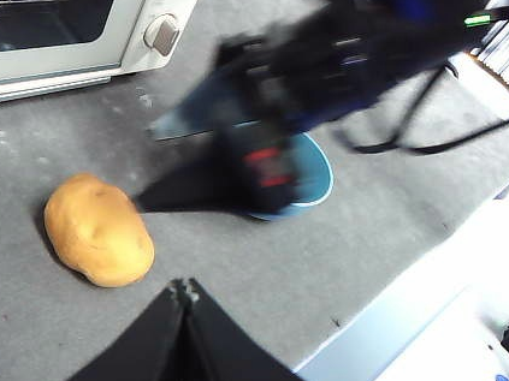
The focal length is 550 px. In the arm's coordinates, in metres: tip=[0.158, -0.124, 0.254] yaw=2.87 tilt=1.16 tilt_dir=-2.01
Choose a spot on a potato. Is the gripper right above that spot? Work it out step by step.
Potato: at (99, 230)
Going straight down, the gripper lands: below the image
Gap right in the image: about 0.009 m
Gap up in the image: about 0.182 m
Image right, in the arm's axes = (cos(yaw), sin(yaw)) = (cos(2.87), sin(2.87)) = (-0.963, 0.268)
Image up, in the arm's axes = (-sin(yaw), cos(yaw)) = (-0.268, -0.963)
Move = gap right * image right + gap up * image up = 0.009 * (-0.963, 0.268) + 0.182 * (-0.268, -0.963) = (-0.057, -0.173) m
Target = tip + move = (0.158, -0.124) + (-0.057, -0.173) = (0.101, -0.297) m
Distance to move = sqrt((-0.057)^2 + (-0.173)^2) = 0.182 m
Lined up (within 0.02 m)? 0.182 >= 0.02, so no
